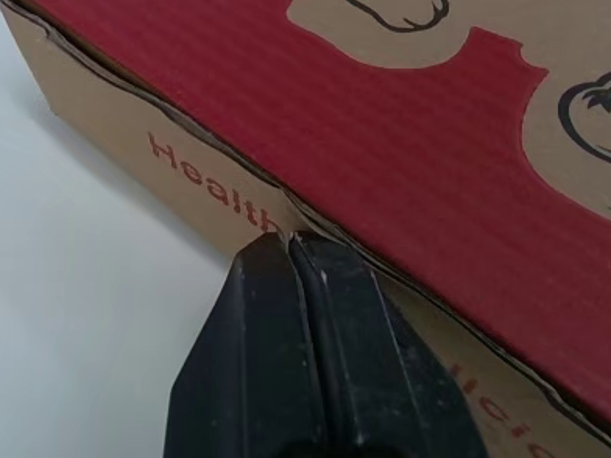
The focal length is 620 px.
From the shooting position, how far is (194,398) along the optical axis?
0.063 metres

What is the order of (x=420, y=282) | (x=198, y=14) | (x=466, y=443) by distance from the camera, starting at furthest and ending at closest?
1. (x=198, y=14)
2. (x=420, y=282)
3. (x=466, y=443)

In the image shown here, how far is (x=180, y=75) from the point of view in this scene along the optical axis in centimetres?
10.5

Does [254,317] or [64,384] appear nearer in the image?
[254,317]

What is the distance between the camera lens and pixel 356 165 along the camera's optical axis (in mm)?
96

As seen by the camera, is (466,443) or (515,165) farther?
(515,165)

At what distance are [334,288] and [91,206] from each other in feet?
0.294

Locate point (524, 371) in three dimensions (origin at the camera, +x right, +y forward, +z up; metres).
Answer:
(0.028, 0.083, -0.018)

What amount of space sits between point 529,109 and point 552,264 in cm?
2.8

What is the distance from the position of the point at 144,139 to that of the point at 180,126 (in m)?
0.020

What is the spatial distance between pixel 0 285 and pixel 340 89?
9.4 cm

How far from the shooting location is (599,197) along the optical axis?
0.095 m

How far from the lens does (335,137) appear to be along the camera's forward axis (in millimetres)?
99

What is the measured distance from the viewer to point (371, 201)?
0.093 meters

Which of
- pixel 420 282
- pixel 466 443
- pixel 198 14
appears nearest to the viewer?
pixel 466 443

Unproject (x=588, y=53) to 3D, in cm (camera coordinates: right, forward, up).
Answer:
(4.9, 11.1, 3.1)

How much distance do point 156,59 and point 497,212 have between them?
0.206 ft

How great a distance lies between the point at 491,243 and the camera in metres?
0.090

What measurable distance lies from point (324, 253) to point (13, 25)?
0.088 m

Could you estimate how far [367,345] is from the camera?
0.233 feet

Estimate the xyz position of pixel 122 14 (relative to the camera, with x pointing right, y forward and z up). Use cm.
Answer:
(-3.5, 11.3, 4.1)

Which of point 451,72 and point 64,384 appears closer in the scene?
point 451,72

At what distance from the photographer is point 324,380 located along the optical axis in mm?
64
